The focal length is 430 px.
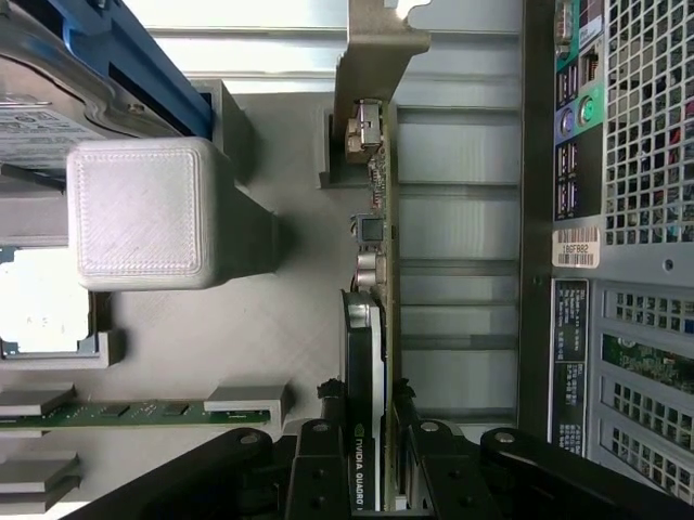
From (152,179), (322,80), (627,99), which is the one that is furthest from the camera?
(322,80)

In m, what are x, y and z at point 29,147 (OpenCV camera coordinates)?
(-0.117, -0.044, 0.157)

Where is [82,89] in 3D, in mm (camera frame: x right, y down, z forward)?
(-67, -45, 107)

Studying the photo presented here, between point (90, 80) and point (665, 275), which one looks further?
point (665, 275)

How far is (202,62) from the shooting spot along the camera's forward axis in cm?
22.2

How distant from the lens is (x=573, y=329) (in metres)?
0.21

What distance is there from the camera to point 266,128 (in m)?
0.22

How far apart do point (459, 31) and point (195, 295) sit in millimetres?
194

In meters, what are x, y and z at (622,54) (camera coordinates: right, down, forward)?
(0.103, -0.078, 0.156)

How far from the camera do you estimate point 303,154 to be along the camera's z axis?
0.22m

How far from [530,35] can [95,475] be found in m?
0.31

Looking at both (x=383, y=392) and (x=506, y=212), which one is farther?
(x=506, y=212)

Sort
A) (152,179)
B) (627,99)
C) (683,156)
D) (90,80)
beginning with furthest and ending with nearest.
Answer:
(627,99), (683,156), (90,80), (152,179)

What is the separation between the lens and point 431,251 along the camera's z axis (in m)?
0.23

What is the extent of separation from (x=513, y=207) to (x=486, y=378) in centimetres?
9.2

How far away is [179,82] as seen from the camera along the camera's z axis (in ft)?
0.48

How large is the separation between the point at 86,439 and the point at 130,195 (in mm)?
202

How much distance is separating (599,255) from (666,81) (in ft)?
0.21

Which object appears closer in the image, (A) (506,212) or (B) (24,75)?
(B) (24,75)

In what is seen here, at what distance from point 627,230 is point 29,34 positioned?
0.599ft

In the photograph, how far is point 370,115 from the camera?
144mm

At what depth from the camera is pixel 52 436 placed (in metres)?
0.22

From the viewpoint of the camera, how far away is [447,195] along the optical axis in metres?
0.23
